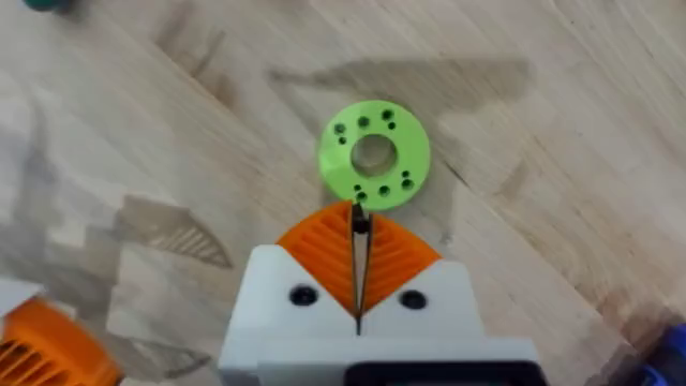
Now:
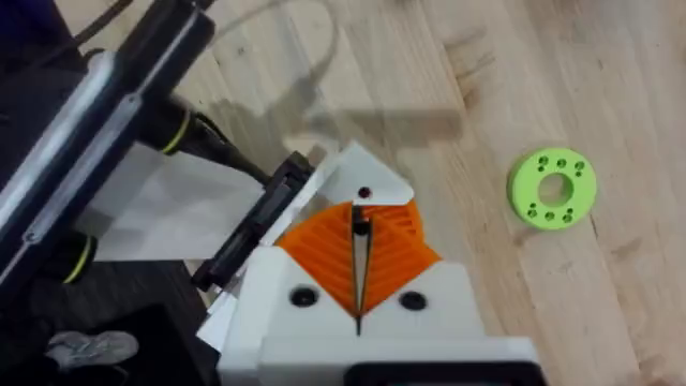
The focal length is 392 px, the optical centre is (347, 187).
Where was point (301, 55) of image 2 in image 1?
[11, 135]
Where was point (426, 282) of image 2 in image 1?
on the gripper
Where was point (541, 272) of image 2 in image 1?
hidden
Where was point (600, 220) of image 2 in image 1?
[461, 163]
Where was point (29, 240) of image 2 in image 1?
out of view
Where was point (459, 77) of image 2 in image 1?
[198, 75]
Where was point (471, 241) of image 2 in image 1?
hidden
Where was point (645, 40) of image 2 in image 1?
out of view
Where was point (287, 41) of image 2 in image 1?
out of view
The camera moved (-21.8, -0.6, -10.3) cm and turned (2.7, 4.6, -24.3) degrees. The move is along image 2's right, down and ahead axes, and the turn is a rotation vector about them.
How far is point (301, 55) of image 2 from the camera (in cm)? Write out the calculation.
Same point in image 1: (11, 135)
Lens distortion: small
With the camera's turn undone = (11, 135) rotated by (-2.7, -4.6, 24.3) degrees = (10, 2)
Shift in x = 10 − 301 = -291 px
Pixels from centre = 10 − 347 = -337 px
Depth = (focal length × move right − pixels from centre × move ahead) / shift = (392 × (-21.8) − (-337) × (-10.3)) / (-291) = (-8545.6 − 3471.1) / (-291) = -12016.7 / (-291) = 41.3 cm
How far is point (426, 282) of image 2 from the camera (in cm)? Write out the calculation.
Same point in image 1: it moves with the camera, so can't triangulate
Depth by eye ≈ 14.6 cm
